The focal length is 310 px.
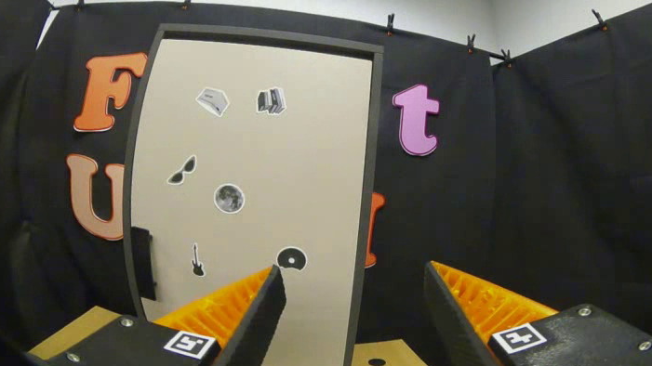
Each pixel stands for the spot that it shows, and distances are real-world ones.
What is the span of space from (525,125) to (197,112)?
50.09 inches

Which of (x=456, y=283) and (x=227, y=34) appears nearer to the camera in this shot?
(x=456, y=283)

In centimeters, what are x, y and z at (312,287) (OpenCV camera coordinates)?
(-1.7, 14.0, 33.1)

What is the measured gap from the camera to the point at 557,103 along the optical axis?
2.940ft

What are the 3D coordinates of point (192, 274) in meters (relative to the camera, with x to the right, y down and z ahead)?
(-0.155, 0.127, 0.312)

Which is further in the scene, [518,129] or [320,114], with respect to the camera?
[518,129]

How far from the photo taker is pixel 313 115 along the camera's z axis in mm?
325

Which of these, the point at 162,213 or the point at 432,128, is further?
the point at 432,128

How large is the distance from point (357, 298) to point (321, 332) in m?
0.070

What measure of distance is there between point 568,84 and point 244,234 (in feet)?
4.149

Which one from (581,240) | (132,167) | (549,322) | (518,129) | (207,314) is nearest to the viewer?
(549,322)

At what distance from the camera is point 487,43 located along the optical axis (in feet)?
4.731

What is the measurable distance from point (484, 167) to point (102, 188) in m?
1.425

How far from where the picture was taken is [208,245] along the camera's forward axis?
314 mm

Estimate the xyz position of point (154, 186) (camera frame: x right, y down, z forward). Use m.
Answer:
(-0.197, 0.012, 0.305)

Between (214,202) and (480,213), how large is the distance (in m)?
1.127

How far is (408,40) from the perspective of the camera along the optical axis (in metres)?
1.033

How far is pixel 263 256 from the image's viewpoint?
32.2cm

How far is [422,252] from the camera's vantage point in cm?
104.4

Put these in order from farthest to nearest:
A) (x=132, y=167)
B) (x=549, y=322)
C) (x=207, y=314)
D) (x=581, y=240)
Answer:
(x=581, y=240) > (x=132, y=167) > (x=207, y=314) > (x=549, y=322)

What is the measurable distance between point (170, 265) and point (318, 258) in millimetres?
175

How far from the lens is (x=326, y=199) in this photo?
1.084 ft

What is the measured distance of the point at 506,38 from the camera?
55.19 inches
